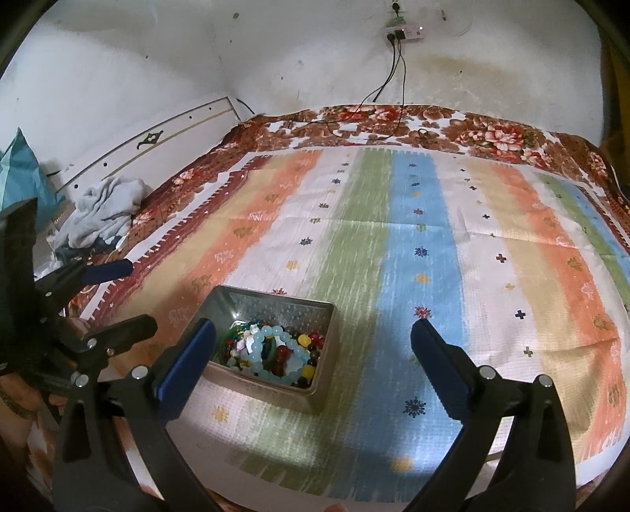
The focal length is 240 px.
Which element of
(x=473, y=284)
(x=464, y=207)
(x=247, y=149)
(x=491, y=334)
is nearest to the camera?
(x=491, y=334)

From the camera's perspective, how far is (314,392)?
16.4 centimetres

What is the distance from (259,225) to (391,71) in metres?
0.97

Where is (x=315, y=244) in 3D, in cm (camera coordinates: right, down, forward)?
(0.0, -1.8, 40.3)

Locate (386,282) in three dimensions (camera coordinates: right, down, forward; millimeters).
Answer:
(97, 37, 319)

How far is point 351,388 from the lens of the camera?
0.712 ft

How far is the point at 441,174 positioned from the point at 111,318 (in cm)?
79.7

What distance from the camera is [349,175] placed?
1.928ft

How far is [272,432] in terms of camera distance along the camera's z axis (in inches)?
7.51

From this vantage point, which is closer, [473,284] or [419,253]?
[473,284]

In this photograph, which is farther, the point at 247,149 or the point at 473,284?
the point at 247,149

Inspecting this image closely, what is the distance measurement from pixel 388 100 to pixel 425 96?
178mm

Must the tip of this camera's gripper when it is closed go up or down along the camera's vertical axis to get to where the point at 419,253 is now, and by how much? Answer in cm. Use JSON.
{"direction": "up", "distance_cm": 3.9}

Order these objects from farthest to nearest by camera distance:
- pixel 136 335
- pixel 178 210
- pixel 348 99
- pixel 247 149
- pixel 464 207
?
1. pixel 348 99
2. pixel 247 149
3. pixel 178 210
4. pixel 464 207
5. pixel 136 335

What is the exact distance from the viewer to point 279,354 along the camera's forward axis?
249 millimetres

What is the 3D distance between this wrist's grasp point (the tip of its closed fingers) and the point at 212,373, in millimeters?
152

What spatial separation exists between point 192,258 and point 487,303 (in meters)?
0.49

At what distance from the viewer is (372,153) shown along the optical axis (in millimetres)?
682

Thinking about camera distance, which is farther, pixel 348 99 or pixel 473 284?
pixel 348 99

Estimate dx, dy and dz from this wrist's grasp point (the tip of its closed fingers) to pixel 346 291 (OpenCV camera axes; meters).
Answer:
(0.041, 0.012, 0.192)

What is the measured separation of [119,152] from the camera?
651 mm

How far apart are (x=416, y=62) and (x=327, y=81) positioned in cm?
45.1

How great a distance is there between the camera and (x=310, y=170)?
0.64 metres

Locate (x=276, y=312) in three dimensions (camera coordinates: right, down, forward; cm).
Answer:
(-4.2, 6.2, 25.6)

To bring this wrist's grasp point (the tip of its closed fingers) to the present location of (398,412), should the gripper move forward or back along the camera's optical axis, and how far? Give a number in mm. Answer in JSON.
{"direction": "forward", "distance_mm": 56}

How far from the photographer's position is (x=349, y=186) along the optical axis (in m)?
0.54

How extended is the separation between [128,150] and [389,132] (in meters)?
1.04
